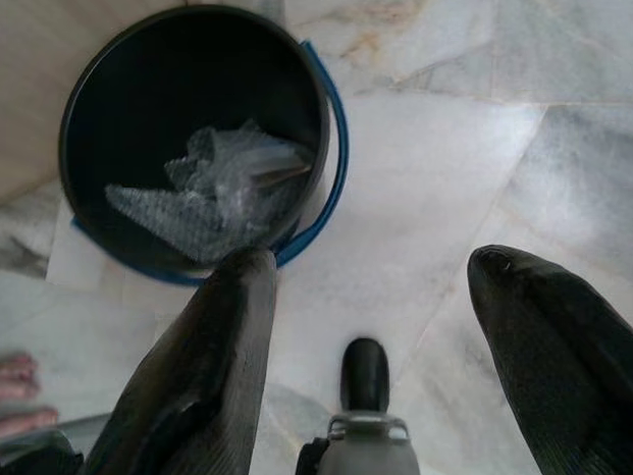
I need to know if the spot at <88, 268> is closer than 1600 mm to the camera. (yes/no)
yes

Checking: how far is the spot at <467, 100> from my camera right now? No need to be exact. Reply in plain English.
That's 648 mm.

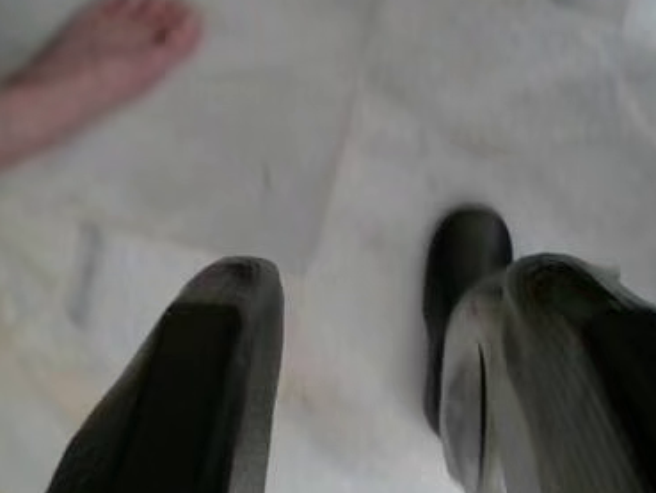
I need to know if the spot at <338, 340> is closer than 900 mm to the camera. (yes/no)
yes

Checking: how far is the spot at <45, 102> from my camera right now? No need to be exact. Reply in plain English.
That's 578 mm.

